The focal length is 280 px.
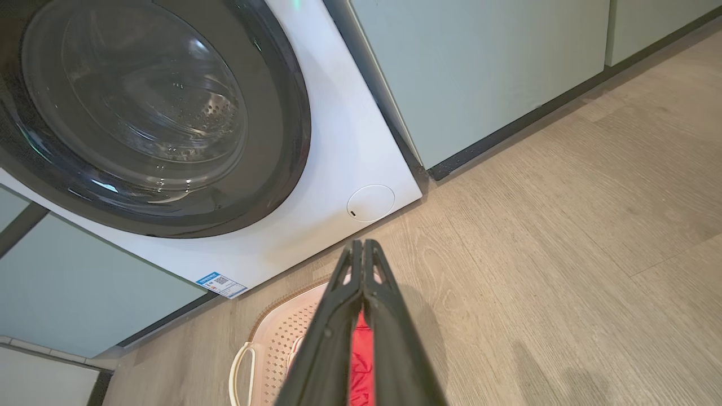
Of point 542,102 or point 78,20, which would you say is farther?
point 542,102

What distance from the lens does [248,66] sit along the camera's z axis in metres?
0.377

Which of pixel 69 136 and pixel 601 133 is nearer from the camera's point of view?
pixel 69 136

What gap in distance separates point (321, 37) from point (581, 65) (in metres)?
0.524

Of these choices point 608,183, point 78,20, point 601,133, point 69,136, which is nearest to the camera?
point 78,20

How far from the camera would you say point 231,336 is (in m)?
0.734

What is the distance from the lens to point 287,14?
1.225ft

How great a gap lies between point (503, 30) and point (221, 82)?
18.70 inches

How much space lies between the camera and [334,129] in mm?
499

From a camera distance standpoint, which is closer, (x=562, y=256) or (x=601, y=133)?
(x=562, y=256)

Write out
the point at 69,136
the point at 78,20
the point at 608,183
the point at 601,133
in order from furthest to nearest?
the point at 601,133 > the point at 608,183 > the point at 69,136 > the point at 78,20

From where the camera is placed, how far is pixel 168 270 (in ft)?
2.139

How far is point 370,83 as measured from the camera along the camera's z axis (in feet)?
1.588

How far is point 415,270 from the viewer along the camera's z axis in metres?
0.589

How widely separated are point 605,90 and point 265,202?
803mm

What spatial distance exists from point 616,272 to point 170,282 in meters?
0.930

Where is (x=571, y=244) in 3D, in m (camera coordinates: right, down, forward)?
(0.368, 0.075, 0.469)

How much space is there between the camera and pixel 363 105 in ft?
1.591

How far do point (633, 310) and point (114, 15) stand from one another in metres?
0.798

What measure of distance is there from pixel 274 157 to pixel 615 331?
1.888 ft

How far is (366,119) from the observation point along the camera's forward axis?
50.2cm

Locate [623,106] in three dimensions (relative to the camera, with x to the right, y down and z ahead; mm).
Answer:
(576, -205, 576)

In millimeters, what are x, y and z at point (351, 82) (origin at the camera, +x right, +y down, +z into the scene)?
(-12, -195, 454)
